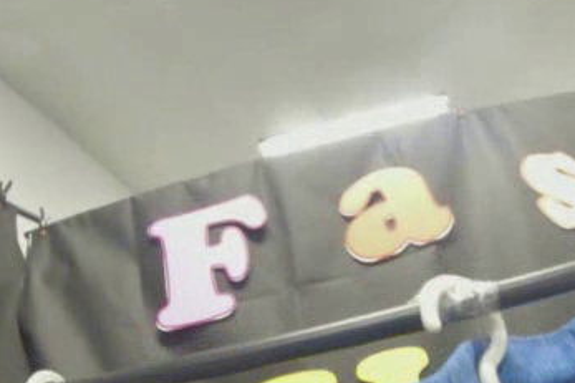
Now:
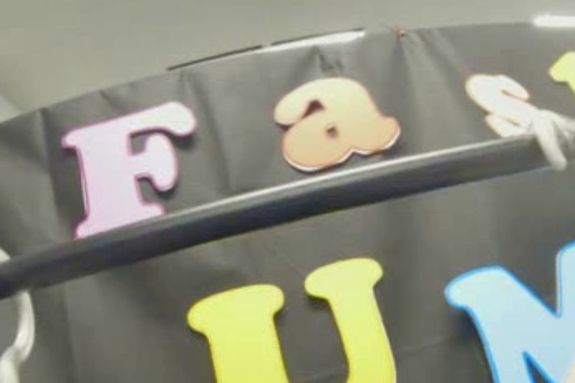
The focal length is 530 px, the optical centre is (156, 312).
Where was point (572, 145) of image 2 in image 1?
[459, 309]
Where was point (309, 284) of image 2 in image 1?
[360, 370]
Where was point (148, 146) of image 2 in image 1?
[223, 238]
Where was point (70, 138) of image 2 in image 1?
[155, 228]
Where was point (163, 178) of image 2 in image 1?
[235, 269]
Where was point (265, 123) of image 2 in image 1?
[331, 214]
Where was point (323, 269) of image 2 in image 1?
[374, 357]
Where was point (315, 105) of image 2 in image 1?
[377, 195]
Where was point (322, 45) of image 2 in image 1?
[385, 130]
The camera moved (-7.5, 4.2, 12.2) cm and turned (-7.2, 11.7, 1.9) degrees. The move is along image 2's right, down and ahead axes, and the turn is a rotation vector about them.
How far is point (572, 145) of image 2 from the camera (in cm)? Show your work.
In image 1: (459, 309)
Lens distortion: too large to triangulate
Depth by eye ≈ 17.3 cm
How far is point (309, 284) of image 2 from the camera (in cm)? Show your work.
In image 1: (360, 370)
Lens distortion: too large to triangulate
Depth by eye ≈ 86.3 cm
